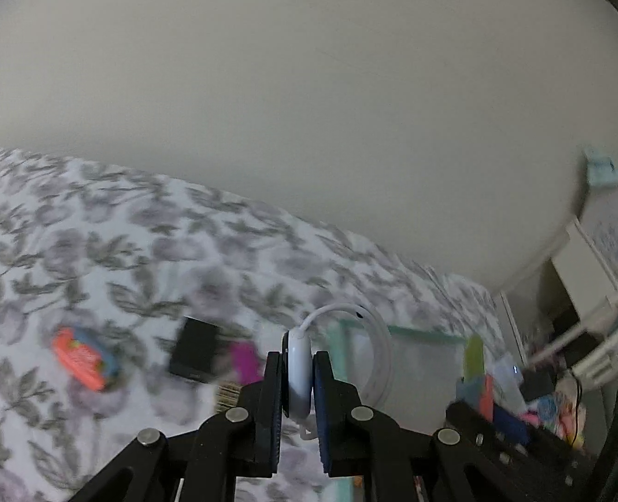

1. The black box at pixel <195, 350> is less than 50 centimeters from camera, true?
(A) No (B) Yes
(B)
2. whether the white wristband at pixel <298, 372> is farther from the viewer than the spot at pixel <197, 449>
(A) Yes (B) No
(A)
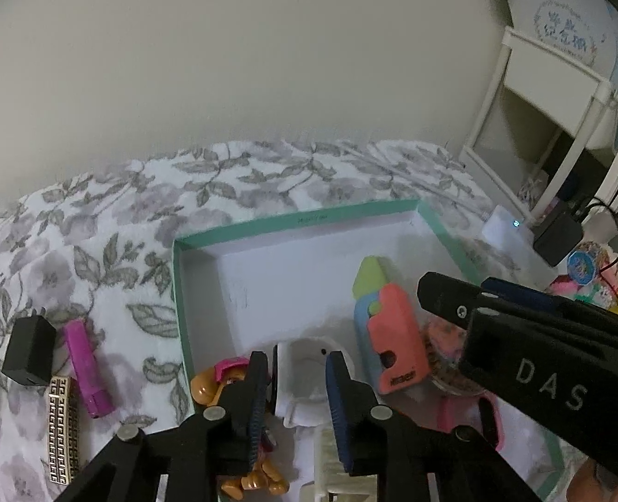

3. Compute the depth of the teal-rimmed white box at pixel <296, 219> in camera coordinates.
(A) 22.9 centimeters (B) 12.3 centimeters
(A)
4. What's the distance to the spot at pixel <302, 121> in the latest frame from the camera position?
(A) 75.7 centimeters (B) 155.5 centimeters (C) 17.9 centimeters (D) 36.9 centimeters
(D)
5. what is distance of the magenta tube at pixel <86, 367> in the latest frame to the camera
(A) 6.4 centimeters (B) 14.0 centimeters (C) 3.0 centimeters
(B)
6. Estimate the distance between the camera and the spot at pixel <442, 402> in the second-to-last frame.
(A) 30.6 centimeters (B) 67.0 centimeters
(A)
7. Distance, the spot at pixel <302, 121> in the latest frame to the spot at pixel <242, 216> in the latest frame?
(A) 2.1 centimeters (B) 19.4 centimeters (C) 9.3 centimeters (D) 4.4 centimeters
(B)
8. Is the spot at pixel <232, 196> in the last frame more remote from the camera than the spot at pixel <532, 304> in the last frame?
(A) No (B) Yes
(B)
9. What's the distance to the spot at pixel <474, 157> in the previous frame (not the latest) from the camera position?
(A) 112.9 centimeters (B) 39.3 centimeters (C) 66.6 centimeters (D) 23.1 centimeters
(B)
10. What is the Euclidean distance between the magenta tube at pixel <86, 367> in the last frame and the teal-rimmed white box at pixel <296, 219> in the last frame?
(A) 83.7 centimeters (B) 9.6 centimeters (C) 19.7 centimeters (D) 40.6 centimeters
(C)
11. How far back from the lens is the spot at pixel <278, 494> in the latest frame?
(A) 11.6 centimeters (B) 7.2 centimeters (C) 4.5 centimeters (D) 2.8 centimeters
(A)
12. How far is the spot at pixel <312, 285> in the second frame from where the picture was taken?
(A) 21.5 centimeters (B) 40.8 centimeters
(A)
